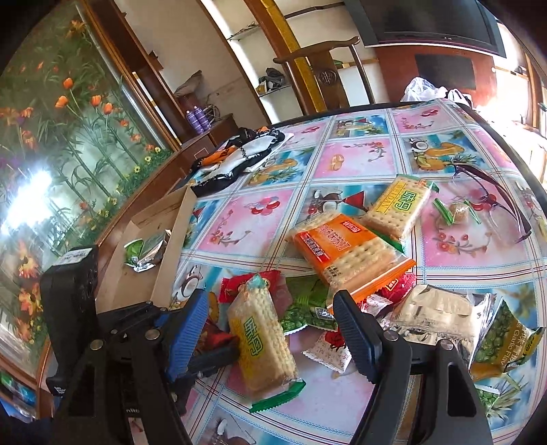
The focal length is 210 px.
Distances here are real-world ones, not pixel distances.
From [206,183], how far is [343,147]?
29.5cm

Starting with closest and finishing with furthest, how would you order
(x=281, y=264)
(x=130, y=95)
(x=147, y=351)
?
1. (x=147, y=351)
2. (x=281, y=264)
3. (x=130, y=95)

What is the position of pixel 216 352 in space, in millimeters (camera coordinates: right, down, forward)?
(-42, 90, 142)

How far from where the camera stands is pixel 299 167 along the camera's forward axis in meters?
0.35

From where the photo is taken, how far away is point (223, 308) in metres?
0.22

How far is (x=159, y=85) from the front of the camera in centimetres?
114.3

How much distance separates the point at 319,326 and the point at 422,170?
24.5 centimetres

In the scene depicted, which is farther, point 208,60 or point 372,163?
point 208,60

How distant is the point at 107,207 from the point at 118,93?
2.660 ft

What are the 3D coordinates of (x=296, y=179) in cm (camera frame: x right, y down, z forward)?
(4.3, -9.3, 33.1)

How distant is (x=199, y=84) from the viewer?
53.80 inches

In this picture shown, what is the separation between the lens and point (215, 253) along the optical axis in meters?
0.29

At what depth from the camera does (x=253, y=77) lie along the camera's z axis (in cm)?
118.1

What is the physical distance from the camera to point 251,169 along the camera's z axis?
0.42 m

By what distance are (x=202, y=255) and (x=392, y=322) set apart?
0.26 m

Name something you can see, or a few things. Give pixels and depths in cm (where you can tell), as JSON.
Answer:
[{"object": "orange cracker pack", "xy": [345, 250], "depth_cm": 15.7}, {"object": "cardboard box", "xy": [137, 284], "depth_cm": 32.0}, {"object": "silver bag", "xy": [434, 315], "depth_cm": 10.3}, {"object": "silver packet", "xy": [147, 253], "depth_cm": 31.8}, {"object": "small wrapped sweet", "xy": [456, 212]}, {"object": "green pea bag", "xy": [503, 342]}]

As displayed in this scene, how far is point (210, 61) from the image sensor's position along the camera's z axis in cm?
122.5

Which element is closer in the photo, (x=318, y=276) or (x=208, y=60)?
(x=318, y=276)
